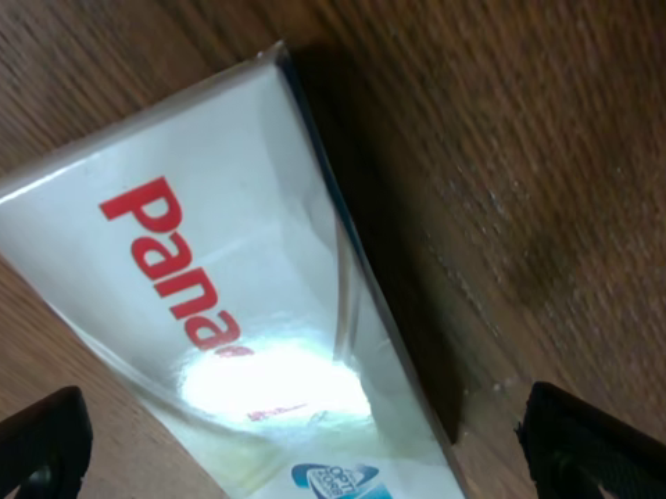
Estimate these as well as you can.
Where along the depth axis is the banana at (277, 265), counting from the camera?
Can't see any banana.

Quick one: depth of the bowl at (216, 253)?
No bowl in this image.

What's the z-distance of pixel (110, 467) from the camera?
Approx. 134 millimetres.

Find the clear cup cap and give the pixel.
Not in this picture.

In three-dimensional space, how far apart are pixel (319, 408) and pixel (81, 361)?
Approx. 69 millimetres.

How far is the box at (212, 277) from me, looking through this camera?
Approx. 67 millimetres.

